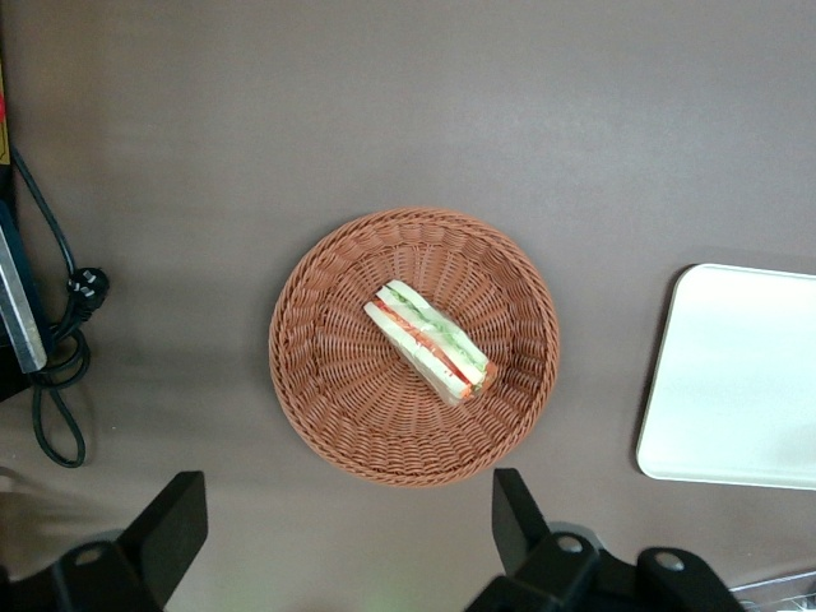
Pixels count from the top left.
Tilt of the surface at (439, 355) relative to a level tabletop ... 49 degrees
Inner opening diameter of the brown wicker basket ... 10.8 in
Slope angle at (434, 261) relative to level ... 2 degrees
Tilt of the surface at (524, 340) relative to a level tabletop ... 57 degrees
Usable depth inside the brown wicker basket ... 1.7 in
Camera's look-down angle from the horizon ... 78 degrees
